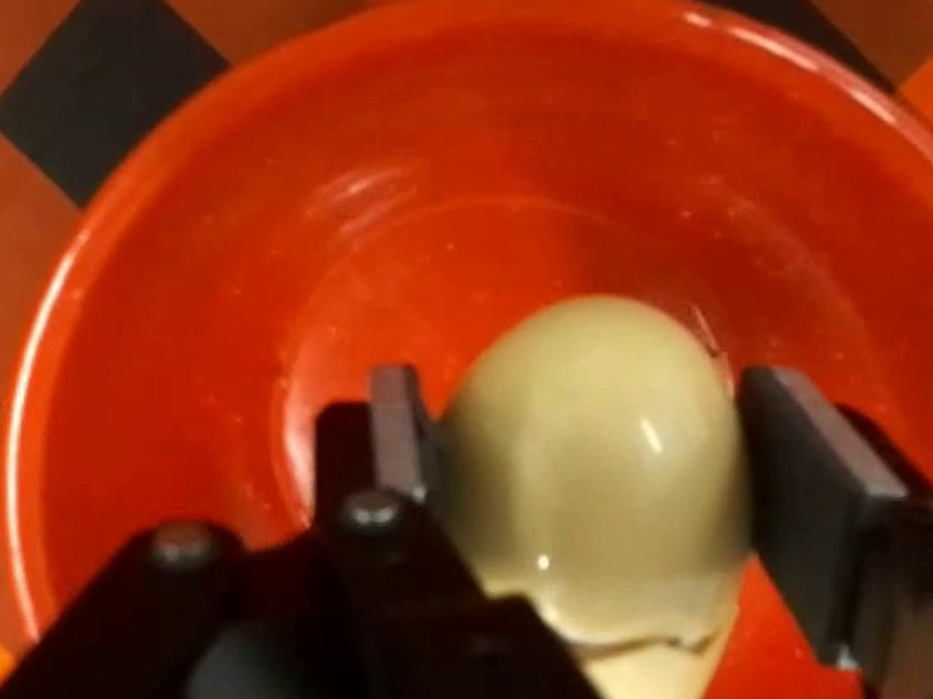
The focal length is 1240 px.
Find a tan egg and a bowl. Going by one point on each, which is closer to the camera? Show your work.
Tan egg: pixel (593, 461), depth ≈ 15.1 cm
Bowl: pixel (180, 273), depth ≈ 21.2 cm
Compare the depths: 15.1 < 21.2
Closer to the camera: tan egg
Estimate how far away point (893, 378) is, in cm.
20.5
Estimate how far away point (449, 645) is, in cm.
9.9
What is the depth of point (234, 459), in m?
0.241
